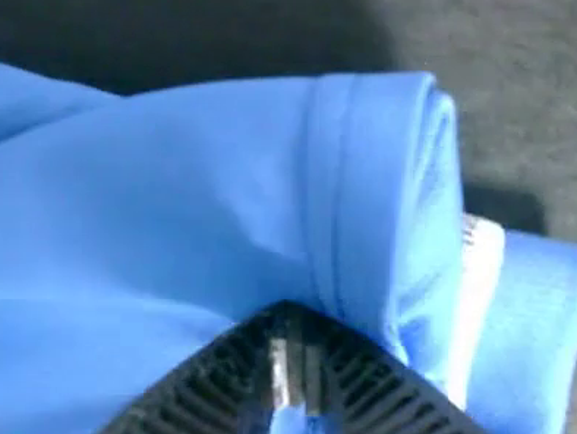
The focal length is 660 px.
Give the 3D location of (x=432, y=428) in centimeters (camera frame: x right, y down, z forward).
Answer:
(2.0, 3.0, 9.3)

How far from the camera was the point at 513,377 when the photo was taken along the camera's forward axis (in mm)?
122

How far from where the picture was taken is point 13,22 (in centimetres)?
12.7

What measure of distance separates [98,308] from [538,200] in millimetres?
88

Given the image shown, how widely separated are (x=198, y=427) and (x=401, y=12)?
0.263 feet

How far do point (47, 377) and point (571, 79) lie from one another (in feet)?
0.38

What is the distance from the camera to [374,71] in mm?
125

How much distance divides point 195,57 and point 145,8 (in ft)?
0.04

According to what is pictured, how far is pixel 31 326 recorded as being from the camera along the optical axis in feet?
0.42

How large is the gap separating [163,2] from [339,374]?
0.242 feet

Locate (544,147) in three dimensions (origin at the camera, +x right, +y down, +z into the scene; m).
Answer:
(0.050, -0.014, 0.128)

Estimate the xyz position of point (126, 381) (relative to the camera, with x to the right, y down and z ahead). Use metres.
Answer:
(-0.031, 0.032, 0.130)

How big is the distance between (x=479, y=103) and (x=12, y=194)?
88 millimetres

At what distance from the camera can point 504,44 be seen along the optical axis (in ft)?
0.40

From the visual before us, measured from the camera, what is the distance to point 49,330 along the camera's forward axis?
12.9 centimetres

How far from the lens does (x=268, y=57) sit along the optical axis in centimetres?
12.5

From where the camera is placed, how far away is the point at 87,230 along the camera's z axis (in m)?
0.12

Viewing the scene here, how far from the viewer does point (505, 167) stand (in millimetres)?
130
